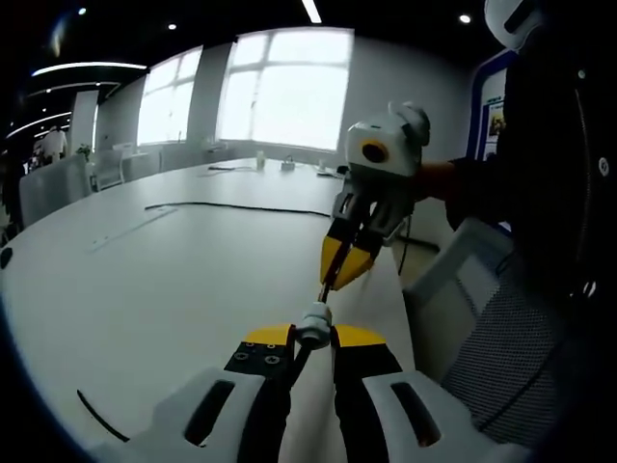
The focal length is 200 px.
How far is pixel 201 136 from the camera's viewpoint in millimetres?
2533

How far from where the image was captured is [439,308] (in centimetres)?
23.1

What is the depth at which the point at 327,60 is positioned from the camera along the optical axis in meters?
1.839

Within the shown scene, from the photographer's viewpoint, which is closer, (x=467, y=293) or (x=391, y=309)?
(x=467, y=293)

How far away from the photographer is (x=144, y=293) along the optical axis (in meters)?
0.202

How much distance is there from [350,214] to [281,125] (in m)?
2.536

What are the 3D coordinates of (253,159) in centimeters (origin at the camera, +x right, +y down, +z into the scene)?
(-56.8, -70.8, 181.5)

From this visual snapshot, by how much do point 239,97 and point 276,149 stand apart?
1006 millimetres

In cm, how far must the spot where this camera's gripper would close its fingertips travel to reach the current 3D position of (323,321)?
0.7

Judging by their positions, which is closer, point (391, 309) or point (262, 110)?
point (391, 309)

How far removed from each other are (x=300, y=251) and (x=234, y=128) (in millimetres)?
2778

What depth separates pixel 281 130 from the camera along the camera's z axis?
235.2 centimetres

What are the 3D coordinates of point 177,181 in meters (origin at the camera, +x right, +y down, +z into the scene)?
(-0.622, -0.239, 0.775)

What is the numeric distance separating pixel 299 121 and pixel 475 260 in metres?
2.526

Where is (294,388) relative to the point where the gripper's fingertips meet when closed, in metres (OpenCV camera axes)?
(-0.020, 0.084, 0.032)

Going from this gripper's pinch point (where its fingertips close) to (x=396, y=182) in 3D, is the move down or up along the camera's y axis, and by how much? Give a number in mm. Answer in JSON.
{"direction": "up", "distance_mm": 112}

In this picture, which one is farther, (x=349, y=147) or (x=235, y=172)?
(x=235, y=172)

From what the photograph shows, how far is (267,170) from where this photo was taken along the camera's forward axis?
1.267 m

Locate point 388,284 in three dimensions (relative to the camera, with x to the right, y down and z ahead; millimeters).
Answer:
(129, 86, 322)

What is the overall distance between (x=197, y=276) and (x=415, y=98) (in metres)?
2.563

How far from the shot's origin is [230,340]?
0.608 feet

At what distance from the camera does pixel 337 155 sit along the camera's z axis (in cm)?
230.8

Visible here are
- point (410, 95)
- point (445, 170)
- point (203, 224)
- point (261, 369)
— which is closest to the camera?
point (261, 369)

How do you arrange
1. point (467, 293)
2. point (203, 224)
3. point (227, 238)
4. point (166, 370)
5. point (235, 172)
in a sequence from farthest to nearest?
1. point (235, 172)
2. point (203, 224)
3. point (227, 238)
4. point (467, 293)
5. point (166, 370)

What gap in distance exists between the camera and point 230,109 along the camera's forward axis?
2.353 metres

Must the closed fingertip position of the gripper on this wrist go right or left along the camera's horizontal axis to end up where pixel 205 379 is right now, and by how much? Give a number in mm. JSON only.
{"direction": "left", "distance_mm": 40}

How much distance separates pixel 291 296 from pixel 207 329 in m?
0.121
